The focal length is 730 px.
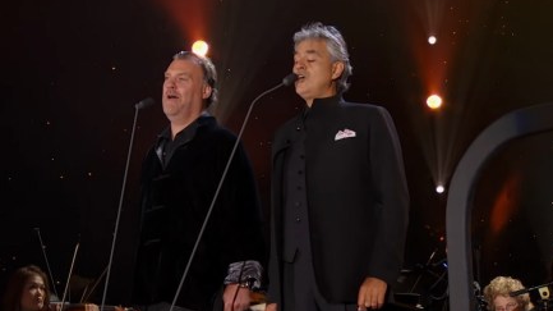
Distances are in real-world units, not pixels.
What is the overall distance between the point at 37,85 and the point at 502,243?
416cm

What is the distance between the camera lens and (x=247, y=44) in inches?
233

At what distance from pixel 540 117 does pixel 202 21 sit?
4935 millimetres

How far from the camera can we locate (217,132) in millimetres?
2609

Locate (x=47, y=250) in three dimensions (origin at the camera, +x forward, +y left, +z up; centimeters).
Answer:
(546, 174, -72)

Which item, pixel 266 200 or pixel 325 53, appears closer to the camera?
pixel 325 53

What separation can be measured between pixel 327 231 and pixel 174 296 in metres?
0.54

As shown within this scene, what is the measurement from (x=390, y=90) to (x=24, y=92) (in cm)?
323

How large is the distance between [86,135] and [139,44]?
81 cm

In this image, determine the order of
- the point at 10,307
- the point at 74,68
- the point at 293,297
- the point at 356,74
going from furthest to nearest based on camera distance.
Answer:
1. the point at 356,74
2. the point at 74,68
3. the point at 10,307
4. the point at 293,297

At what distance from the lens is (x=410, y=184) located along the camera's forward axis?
7000 mm

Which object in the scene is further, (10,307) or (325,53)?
(10,307)

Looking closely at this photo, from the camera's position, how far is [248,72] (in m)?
5.99

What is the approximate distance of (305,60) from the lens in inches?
99.2

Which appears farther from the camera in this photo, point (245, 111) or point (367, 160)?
point (245, 111)

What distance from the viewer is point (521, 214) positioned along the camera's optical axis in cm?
632

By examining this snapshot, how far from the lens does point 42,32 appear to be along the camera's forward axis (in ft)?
16.8

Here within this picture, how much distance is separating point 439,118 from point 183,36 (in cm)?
248

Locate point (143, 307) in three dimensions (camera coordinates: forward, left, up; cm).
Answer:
(243, 45, -51)

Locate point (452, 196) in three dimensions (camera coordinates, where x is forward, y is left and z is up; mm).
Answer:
(1027, -247, -57)

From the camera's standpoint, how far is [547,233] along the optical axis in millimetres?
6095

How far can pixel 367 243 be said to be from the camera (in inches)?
87.4

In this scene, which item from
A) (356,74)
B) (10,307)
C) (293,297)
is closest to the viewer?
(293,297)
